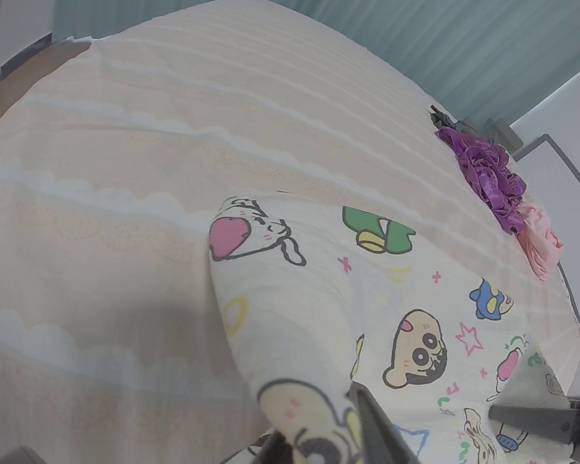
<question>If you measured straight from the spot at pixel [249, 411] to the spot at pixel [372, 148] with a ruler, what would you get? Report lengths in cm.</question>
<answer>Close to 26.6 centimetres.</answer>
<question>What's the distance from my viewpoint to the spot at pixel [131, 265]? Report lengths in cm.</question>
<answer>I'd say 9.4 centimetres.</answer>
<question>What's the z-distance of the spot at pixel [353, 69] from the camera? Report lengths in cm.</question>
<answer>The depth is 45.8 centimetres.</answer>
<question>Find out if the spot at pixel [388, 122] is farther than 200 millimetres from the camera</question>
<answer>Yes</answer>
